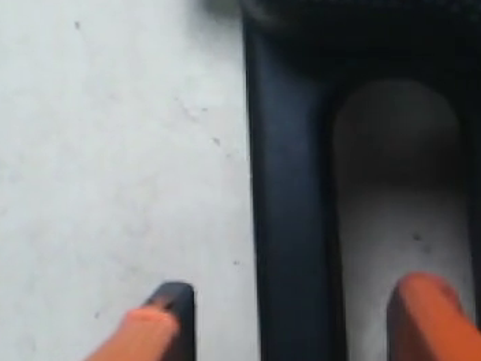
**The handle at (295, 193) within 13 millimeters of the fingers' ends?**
No.

